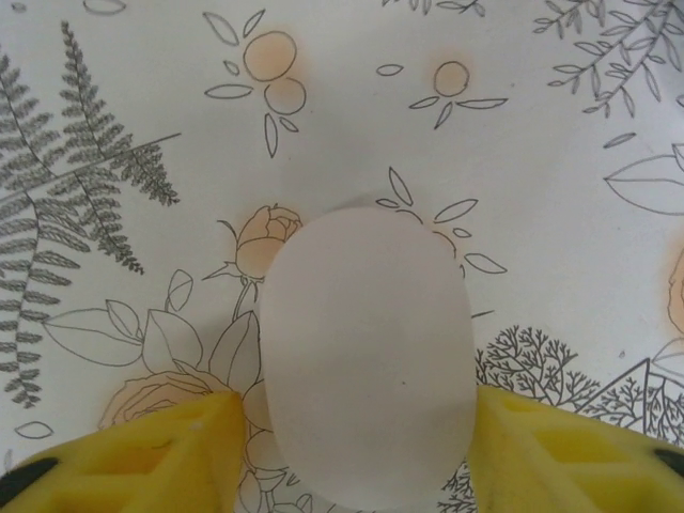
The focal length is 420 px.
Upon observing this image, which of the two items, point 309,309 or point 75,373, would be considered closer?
point 309,309

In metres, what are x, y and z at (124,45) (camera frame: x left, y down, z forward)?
(0.053, -0.051, 0.099)

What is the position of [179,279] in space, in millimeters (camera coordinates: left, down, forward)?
(41, 5, 102)

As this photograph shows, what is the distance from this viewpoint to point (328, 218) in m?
0.079

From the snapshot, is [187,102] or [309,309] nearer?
[309,309]

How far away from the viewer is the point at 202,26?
0.321ft

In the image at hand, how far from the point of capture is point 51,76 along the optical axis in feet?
0.326

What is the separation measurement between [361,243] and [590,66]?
0.235 feet

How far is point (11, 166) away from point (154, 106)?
39 millimetres

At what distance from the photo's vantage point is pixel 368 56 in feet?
0.321

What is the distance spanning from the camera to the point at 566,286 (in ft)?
0.331

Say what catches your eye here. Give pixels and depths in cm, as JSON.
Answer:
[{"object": "white oval case", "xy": [363, 331], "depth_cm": 7.8}]

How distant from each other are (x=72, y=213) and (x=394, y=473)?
9.6 centimetres

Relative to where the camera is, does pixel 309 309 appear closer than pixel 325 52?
Yes

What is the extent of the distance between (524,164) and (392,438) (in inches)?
2.71

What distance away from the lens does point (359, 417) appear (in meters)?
0.078

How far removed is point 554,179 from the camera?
0.099 meters

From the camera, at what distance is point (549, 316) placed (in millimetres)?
101
